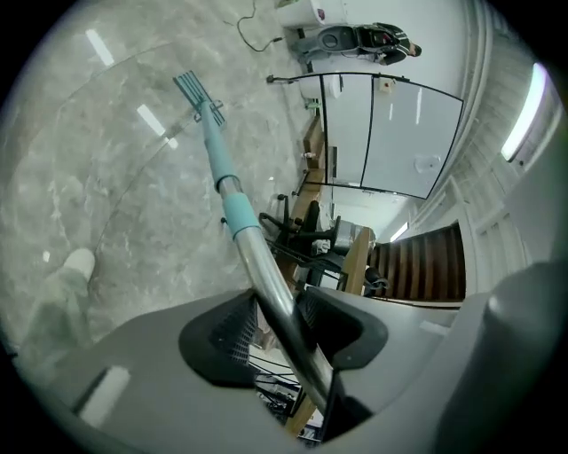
How much distance separates the camera from the spot at (x=384, y=141)?
A) 180.3 centimetres
B) 101.2 centimetres
B
What's the range from the camera to the spot at (x=370, y=192)?
A) 321.8 centimetres
B) 605.4 centimetres
C) 171.1 centimetres
A
Please determine how far apart the spot at (x=384, y=141) and the spot at (x=254, y=119) are.
A) 81.0 centimetres
B) 122.9 centimetres
B
How much farther from the camera is the spot at (x=345, y=121) than the spot at (x=322, y=252)?
A) 720.0 centimetres
B) 84.1 centimetres
C) 352.0 centimetres
D) 172.1 centimetres
B
Now determine: the spot at (x=279, y=336) or the spot at (x=254, y=119), which is farther from the camera?
A) the spot at (x=254, y=119)
B) the spot at (x=279, y=336)
A
Tell me how far into the scene the spot at (x=348, y=192) sits, measured from the camera.
A) 128.5 centimetres
B) 354.9 centimetres
C) 77.4 centimetres
D) 213.6 centimetres
B
Estimate the true distance between the spot at (x=322, y=252) and the spot at (x=279, y=336).
A) 1100.0 centimetres
B) 115.1 centimetres
C) 244.3 centimetres
D) 518.4 centimetres
B
